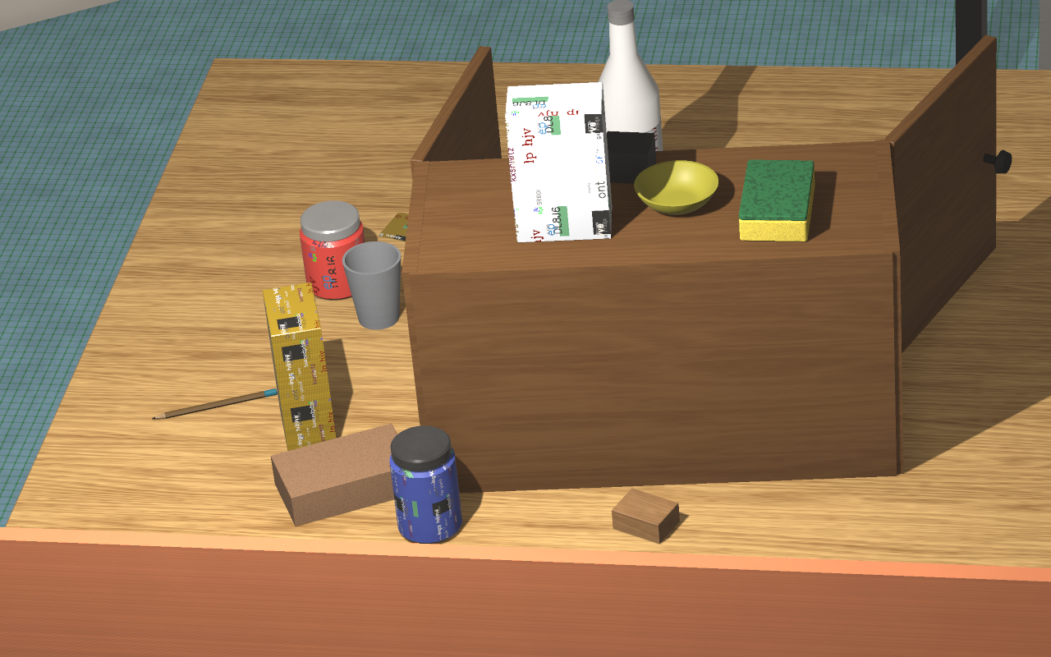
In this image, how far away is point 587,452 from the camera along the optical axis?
361.5cm

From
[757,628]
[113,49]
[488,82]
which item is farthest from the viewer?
[113,49]

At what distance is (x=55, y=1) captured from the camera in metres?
6.36

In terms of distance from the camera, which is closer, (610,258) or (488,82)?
(610,258)

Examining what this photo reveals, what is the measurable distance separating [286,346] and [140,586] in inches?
15.53

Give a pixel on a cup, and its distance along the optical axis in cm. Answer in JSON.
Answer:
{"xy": [374, 282], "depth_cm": 386.9}

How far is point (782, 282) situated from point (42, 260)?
2.47m

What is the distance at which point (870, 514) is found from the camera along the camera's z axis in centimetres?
356.8

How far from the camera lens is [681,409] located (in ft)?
11.74

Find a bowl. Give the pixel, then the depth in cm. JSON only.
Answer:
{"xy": [676, 186], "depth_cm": 357.8}

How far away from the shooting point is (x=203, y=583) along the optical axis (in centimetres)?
333.9

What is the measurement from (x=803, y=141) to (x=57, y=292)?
182.9cm

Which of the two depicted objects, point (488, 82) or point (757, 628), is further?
point (488, 82)

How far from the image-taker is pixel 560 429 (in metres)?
3.60

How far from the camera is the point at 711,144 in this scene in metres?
4.19

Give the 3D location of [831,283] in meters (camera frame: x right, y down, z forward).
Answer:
(0.313, -0.046, 3.478)

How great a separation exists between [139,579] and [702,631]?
22.00 inches

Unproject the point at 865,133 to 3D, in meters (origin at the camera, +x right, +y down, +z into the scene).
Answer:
(0.418, -0.240, 4.181)

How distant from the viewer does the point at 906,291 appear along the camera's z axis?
375.7 centimetres
